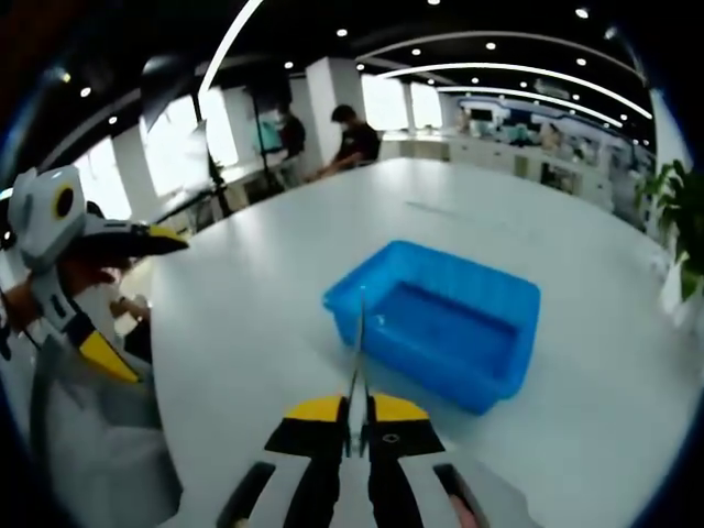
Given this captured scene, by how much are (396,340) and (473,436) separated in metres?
0.10

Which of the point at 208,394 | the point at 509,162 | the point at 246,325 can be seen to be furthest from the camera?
the point at 509,162

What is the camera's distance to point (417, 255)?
0.823 feet

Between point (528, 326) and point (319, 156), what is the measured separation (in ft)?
12.96

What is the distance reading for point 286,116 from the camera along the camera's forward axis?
1.78 m

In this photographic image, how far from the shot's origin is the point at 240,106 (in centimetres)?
256.7

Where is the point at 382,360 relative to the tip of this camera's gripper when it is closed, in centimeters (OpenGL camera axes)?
(2.0, -0.9, -7.2)

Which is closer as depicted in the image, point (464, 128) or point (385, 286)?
point (385, 286)

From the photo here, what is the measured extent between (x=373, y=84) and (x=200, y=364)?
4940 mm

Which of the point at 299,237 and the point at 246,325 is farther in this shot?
the point at 299,237

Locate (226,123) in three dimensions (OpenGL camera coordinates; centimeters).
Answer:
(-199.1, 242.3, -258.2)

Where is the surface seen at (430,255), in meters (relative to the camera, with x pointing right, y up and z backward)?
(0.080, 0.026, -0.238)

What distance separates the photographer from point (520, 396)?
0.14 metres

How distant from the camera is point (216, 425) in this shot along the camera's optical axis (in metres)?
0.16

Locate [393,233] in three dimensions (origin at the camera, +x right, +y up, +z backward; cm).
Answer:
(6.6, 8.1, -39.6)

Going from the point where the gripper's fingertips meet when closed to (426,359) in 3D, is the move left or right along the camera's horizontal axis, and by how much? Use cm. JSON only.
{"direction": "right", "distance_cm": 4.7}

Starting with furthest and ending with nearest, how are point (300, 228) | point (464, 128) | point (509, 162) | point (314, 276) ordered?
point (464, 128)
point (509, 162)
point (300, 228)
point (314, 276)

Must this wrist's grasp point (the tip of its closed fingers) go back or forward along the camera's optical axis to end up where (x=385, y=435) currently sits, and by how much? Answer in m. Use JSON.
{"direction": "back", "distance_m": 0.058}

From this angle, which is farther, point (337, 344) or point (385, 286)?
point (385, 286)

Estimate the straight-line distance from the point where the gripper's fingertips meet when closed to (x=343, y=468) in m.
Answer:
0.07

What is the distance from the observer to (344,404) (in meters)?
0.09

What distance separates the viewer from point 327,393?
18.3cm

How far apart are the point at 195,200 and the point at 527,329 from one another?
0.85 meters

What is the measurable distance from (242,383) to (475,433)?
213mm

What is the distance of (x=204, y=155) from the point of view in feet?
1.88

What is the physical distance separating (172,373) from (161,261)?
48.0 centimetres

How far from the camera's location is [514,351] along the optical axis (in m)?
0.16
